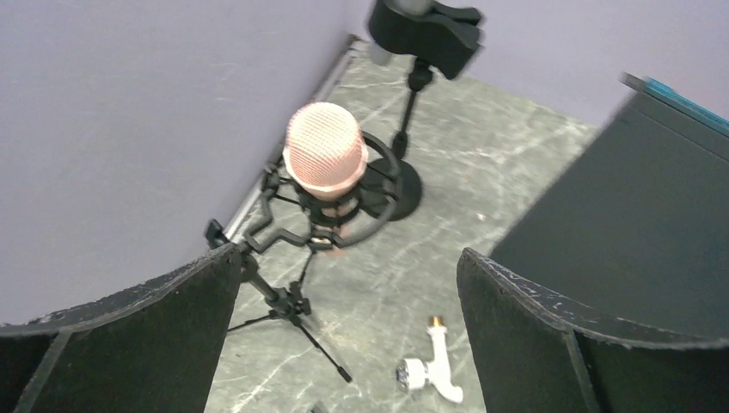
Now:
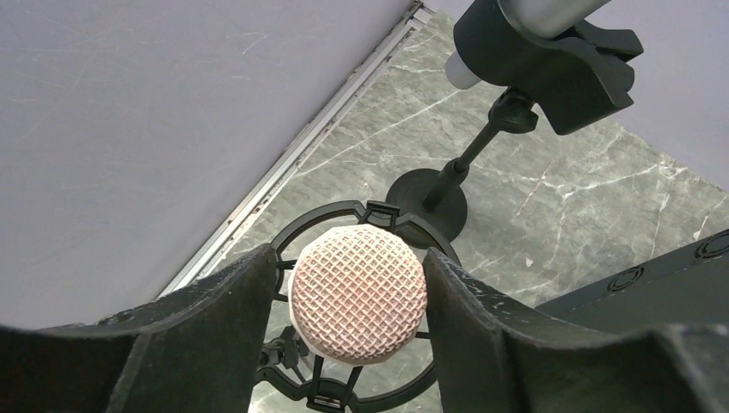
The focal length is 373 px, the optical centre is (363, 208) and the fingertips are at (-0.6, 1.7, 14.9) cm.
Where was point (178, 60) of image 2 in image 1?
[177, 84]
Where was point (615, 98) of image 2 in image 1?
[470, 45]
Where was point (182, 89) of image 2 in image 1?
[182, 107]
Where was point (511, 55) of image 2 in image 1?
[402, 30]
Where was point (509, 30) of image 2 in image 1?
[396, 15]
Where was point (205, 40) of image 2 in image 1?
[195, 68]
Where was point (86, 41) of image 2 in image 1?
[118, 70]
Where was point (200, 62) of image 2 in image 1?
[193, 86]
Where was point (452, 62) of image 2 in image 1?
[370, 49]
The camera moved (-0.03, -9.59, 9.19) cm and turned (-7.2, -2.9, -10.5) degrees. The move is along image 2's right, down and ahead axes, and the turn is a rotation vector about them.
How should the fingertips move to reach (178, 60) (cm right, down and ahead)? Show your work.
Match in image 1: (177, 84)
Lens distortion: small
Without the rotation = (177, 84) rotated by (7.2, 2.9, 10.5) degrees = (221, 1)
Disparity in y = 1 - 60 = -59 px
Pixels from centre = 1 - 208 = -207 px
Depth = (focal length * move down - pixels from centre * move ahead) / disparity = (373 * (-9.59) - (-207) * 9.19) / (-59) = (-3577.07 - (-1902.33)) / (-59) = -1674.74 / (-59) = 28.4 cm
Right of the camera ≈ -14.2 cm
Down from the camera ≈ -11.5 cm
Offset = (right, down, depth) - fingertips = (-14.2, -11.5, 28.4) - (-0.6, 1.7, 14.9) = (-13.6, -13.2, 13.5) cm
Would the fingertips close on that exact spot? no
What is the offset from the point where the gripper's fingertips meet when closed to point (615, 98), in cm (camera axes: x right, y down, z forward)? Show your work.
Match in image 1: (470, 45)
Lens distortion: small
Without the rotation = (470, 45) rotated by (7.2, 2.9, 10.5) degrees = (533, 9)
Disparity in y = 9 - 98 = -89 px
Pixels from centre = 9 - 208 = -199 px
Depth = (focal length * move down - pixels from centre * move ahead) / disparity = (373 * (-9.59) - (-199) * 9.19) / (-89) = (-3577.07 - (-1828.81)) / (-89) = -1748.26 / (-89) = 19.6 cm
Right of the camera ≈ 13.4 cm
Down from the camera ≈ -5.9 cm
Offset = (right, down, depth) - fingertips = (13.4, -5.9, 19.6) - (-0.6, 1.7, 14.9) = (14.0, -7.6, 4.7) cm
Would the fingertips close on that exact spot? no
